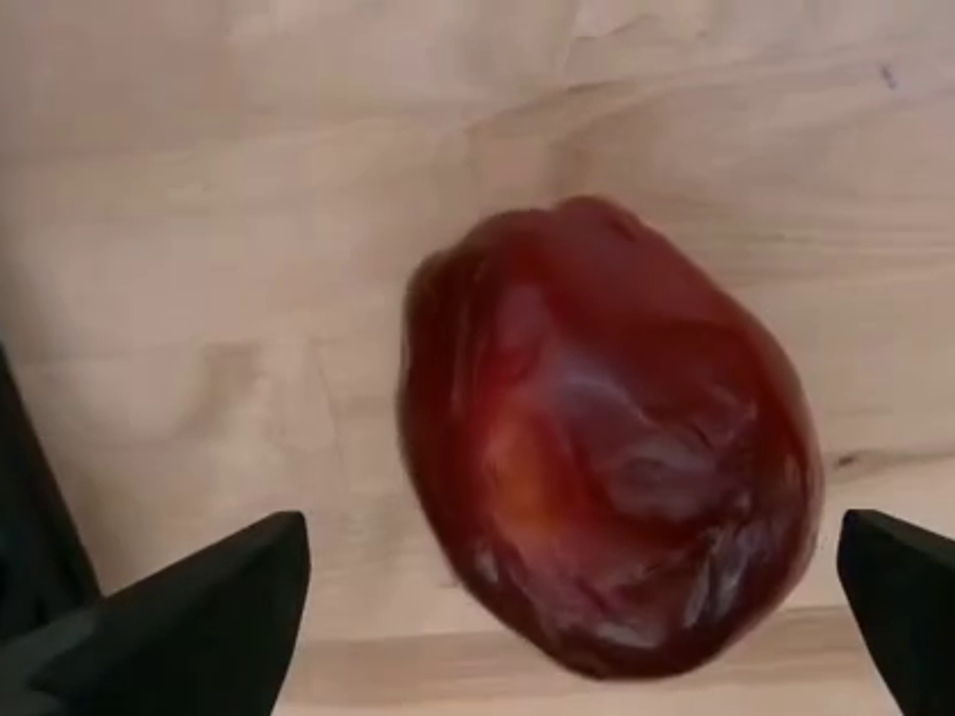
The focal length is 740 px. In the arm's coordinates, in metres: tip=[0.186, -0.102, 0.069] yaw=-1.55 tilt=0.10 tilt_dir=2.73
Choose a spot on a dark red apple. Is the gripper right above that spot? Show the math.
Dark red apple: at (612, 446)
Spot straight below the gripper: (567, 544)
Gap right in the image ≈ 0.006 m
Gap up in the image ≈ 0.014 m
Image right, in the arm's axes = (cos(yaw), sin(yaw)) = (cos(-1.55), sin(-1.55)) = (0.021, -1.000)
Image up, in the arm's axes = (-sin(yaw), cos(yaw)) = (1.000, 0.021)
Move = gap right × image right + gap up × image up = 0.006 × (0.021, -1.000) + 0.014 × (1.000, 0.021) = (0.014, -0.006) m
Goal = tip + move = (0.186, -0.102) + (0.014, -0.006) = (0.200, -0.108) m
Length of the move = √(0.014² + (-0.006)²) = 0.015 m
Lined up (within 0.02 m)? 0.015 < 0.02, so yes
